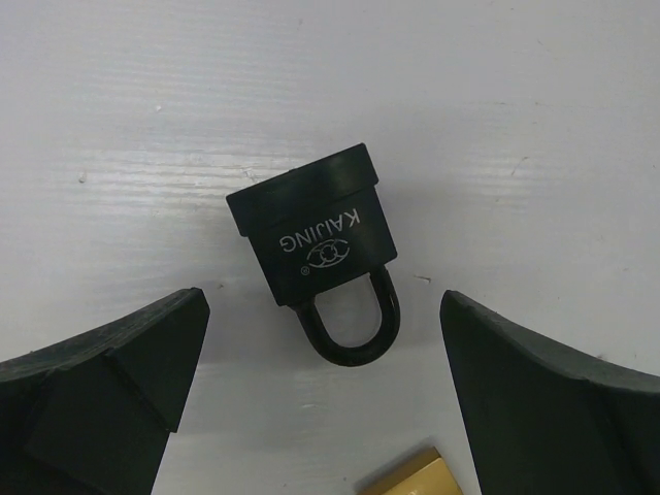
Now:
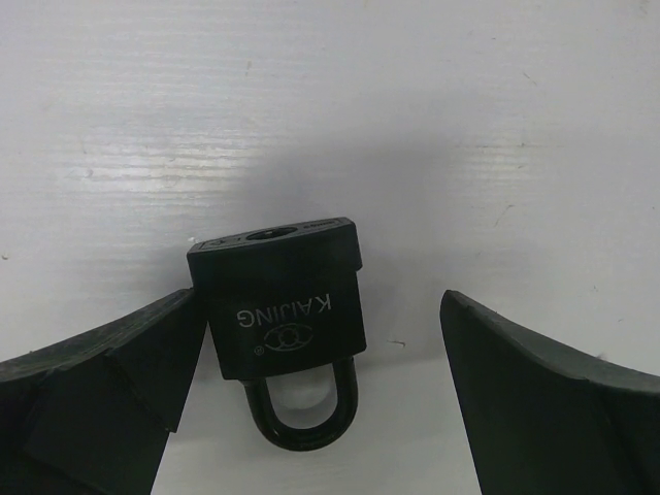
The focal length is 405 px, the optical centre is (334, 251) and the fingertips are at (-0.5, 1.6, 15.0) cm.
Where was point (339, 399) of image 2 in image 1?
[383, 311]
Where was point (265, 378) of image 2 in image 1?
[314, 299]
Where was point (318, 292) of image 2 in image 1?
[346, 207]
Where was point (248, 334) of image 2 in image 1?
[292, 258]
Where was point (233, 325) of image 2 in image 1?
[278, 252]
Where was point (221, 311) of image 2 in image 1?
[265, 242]
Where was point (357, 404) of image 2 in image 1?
[399, 313]
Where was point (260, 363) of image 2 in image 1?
[307, 283]
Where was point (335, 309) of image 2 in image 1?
[363, 222]
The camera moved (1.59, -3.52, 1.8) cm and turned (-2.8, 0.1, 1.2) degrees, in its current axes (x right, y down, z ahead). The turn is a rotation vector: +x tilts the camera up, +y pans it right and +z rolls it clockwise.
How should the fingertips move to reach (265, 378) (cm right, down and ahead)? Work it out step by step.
Same point in image 1: (314, 299)
Lens distortion: small
Corrected for the turn = (314, 299) rotated by (2.8, -0.1, -1.2) degrees = (314, 279)
Disparity in y = 279 - 378 = -99 px
Pixels from centre = 279 - 251 = 28 px
Depth = (focal length · move down - pixels from centre · move ahead) / disparity = (405 · (-3.52) - 28 · 1.8) / (-99) = (-1425.6 - 50.4) / (-99) = -1476 / (-99) = 14.9 cm
Right of the camera = (x - centre x) · depth / focal length = (265 - 334) · 14.9 / 405 = -2.5 cm
Down from the camera = (y - centre y) · depth / focal length = (378 - 251) · 14.9 / 405 = 4.7 cm
Offset = (right, down, depth) - fingertips = (-2.5, 4.7, 14.9) - (-0.5, 1.6, 15.0) = (-2.0, 3.1, -0.1) cm
Between the fingers? no
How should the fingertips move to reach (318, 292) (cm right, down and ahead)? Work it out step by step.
Same point in image 1: (346, 207)
Lens distortion: small
Corrected for the turn = (346, 207) rotated by (2.8, -0.1, -1.2) degrees = (344, 187)
Disparity in y = 187 - 292 = -105 px
Pixels from centre = 187 - 251 = -64 px
Depth = (focal length · move down - pixels from centre · move ahead) / disparity = (405 · (-3.52) - (-64) · 1.8) / (-105) = (-1425.6 - (-115.2)) / (-105) = -1310.4 / (-105) = 12.5 cm
Right of the camera = (x - centre x) · depth / focal length = (318 - 334) · 12.5 / 405 = -0.5 cm
Down from the camera = (y - centre y) · depth / focal length = (292 - 251) · 12.5 / 405 = 1.3 cm
Offset = (right, down, depth) - fingertips = (-0.5, 1.3, 12.5) - (-0.5, 1.6, 15.0) = (0.0, -0.3, -2.5) cm
Between the fingers? no
